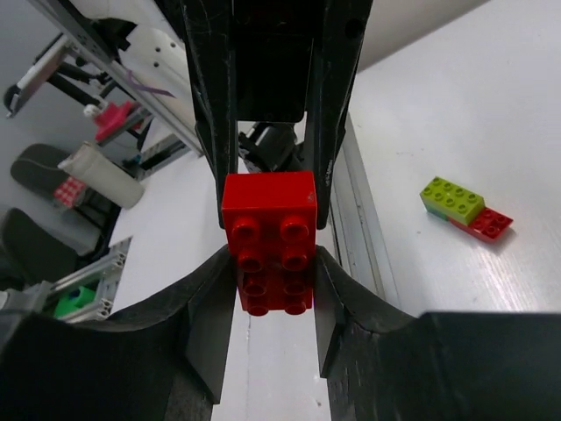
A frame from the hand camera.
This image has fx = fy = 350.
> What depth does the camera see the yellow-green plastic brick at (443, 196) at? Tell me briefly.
Measured from the camera, the yellow-green plastic brick at (443, 196) is 39.7 centimetres away.
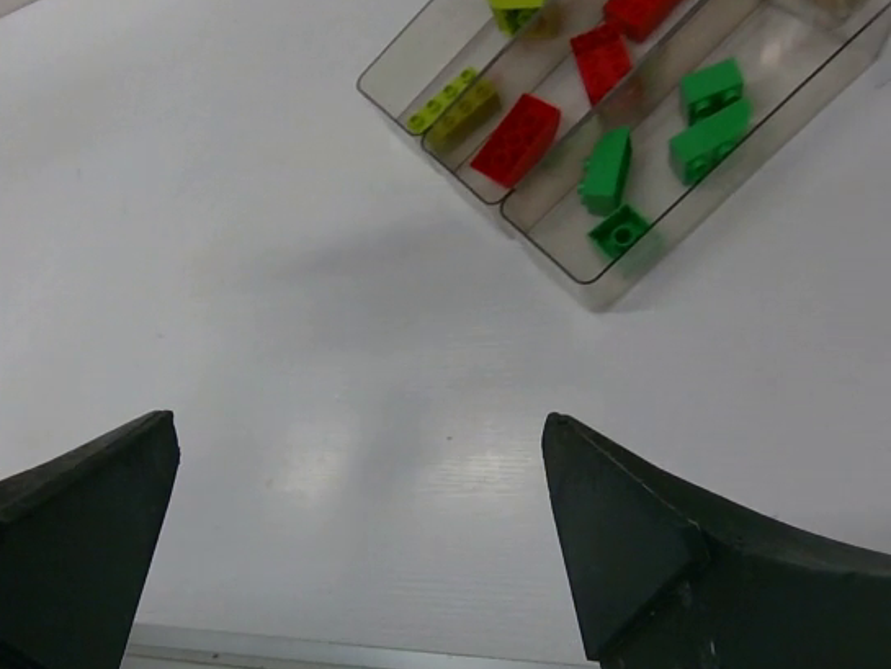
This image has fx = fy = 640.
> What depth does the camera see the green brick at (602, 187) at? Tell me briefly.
Measured from the camera, the green brick at (602, 187) is 39.4 centimetres away.
